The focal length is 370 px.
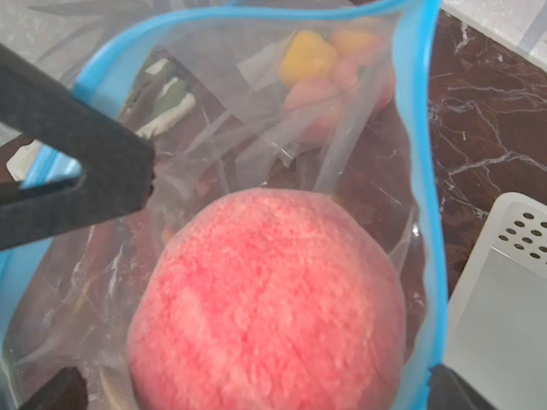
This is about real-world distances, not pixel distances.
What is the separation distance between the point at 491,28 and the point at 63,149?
63.8 centimetres

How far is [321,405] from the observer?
0.274 feet

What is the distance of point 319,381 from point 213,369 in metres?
0.023

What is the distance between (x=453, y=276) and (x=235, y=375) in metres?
0.373

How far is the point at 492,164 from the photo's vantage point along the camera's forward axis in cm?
45.2

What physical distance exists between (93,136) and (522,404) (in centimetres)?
41.4

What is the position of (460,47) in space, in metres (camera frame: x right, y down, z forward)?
(0.264, -0.211, 0.531)

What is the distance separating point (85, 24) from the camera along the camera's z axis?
1.693 feet

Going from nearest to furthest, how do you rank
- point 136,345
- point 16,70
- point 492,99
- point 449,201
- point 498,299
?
point 16,70
point 136,345
point 498,299
point 449,201
point 492,99

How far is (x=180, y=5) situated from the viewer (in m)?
0.593

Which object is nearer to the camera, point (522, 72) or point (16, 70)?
point (16, 70)

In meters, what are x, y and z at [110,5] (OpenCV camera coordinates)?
(-0.243, -0.276, 0.518)

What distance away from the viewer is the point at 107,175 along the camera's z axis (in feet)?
0.268

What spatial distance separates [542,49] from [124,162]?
63.1 cm

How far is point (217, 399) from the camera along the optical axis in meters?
0.083

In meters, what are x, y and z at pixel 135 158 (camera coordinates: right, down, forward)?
(-0.032, -0.010, 0.084)

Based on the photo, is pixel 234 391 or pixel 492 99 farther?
pixel 492 99

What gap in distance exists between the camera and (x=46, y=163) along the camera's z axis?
3.14 inches

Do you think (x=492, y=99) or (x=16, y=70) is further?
(x=492, y=99)

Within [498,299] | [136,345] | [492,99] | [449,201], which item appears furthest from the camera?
[492,99]

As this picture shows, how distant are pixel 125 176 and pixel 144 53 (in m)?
0.027

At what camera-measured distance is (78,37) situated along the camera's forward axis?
52.0 cm

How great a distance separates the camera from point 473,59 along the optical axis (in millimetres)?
521
